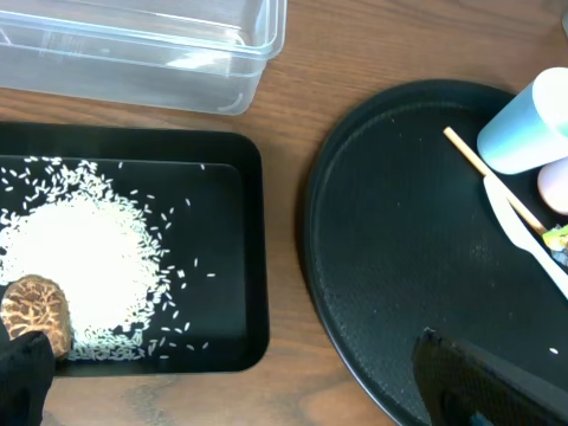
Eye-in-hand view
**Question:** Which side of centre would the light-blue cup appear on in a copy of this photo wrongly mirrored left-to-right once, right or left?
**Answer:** Left.

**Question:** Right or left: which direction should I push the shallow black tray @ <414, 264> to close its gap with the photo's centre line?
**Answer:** Left.

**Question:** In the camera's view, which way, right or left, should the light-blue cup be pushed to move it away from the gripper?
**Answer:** Right.

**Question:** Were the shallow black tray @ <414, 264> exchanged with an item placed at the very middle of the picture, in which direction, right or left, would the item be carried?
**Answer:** Right.

